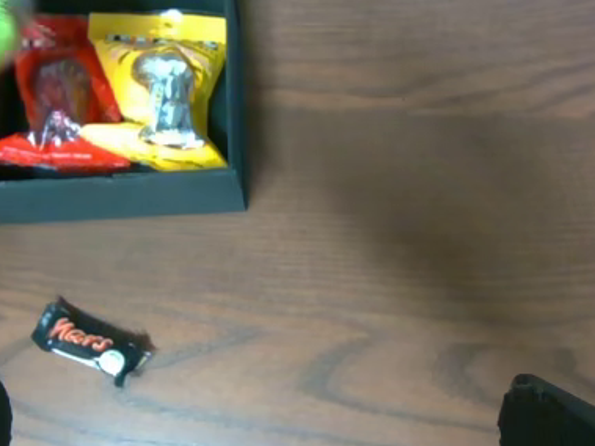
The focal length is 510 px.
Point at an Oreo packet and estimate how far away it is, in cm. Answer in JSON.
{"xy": [73, 335], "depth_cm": 35.5}
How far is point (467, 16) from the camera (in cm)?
43.1
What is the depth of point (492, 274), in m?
0.366
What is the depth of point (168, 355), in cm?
36.5
